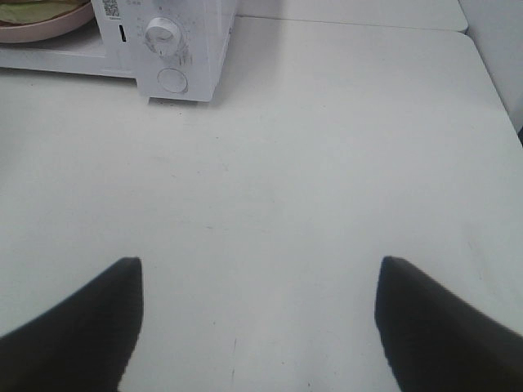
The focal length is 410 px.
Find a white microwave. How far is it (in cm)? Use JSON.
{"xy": [166, 44], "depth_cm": 44.1}
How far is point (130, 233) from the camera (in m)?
0.412
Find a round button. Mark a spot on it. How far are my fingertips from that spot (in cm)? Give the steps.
Where the fingertips would meet: pixel (262, 286), depth ≈ 12.0 cm
Round button: pixel (172, 79), depth ≈ 49.7 cm
Forward = object depth - fingertip depth = 49.7 - 12.0 = 37.7 cm
Right of the fingertips ≈ -10.9 cm
Down from the fingertips ≈ -15.4 cm
Distance = √(forward² + right² + down²) = √(37.7² + (-10.9)² + (-15.4)²) = 42.2 cm
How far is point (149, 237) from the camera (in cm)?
41.1
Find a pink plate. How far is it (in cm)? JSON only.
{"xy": [53, 28], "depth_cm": 51.7}
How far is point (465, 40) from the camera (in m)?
0.663
